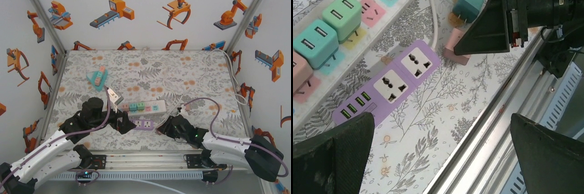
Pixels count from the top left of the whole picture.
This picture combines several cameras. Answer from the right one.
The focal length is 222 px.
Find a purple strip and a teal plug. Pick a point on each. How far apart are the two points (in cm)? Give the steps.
Purple strip: pixel (393, 83), depth ≈ 28.9 cm
Teal plug: pixel (314, 43), depth ≈ 22.0 cm
Difference across the image ≈ 7.6 cm
Depth difference = 28.9 - 22.0 = 6.9 cm
Distance = √(difference across the image² + depth difference²) = √(7.6² + 6.9²) = 10.3 cm
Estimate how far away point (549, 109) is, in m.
0.423
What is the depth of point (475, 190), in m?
0.337
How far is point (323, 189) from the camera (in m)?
0.087
